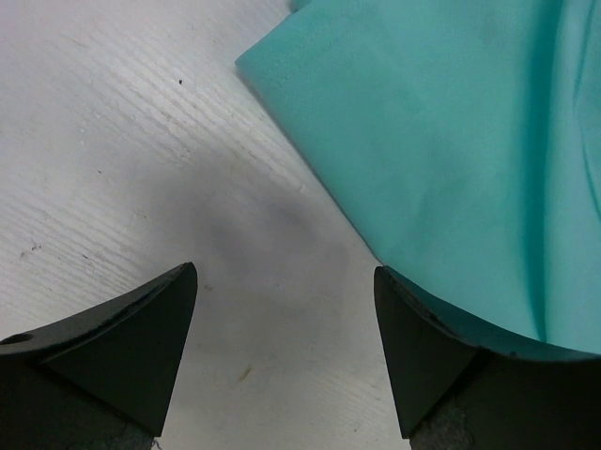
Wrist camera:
(1) Camera distance of the spot at x=446, y=17?
(A) 0.244 m
(B) 0.168 m
Solution: B
(2) the depth at the spot at x=141, y=143?
(A) 0.151 m
(B) 0.442 m
(C) 0.258 m
Solution: A
(3) In terms of depth, which comes first from the camera: the spot at x=322, y=387 or the spot at x=64, y=206?
(A) the spot at x=322, y=387
(B) the spot at x=64, y=206
Solution: B
(4) What depth would a depth sensor at the camera report for the spot at x=480, y=147?
(A) 0.421 m
(B) 0.185 m
(C) 0.123 m
(D) 0.279 m
Solution: B
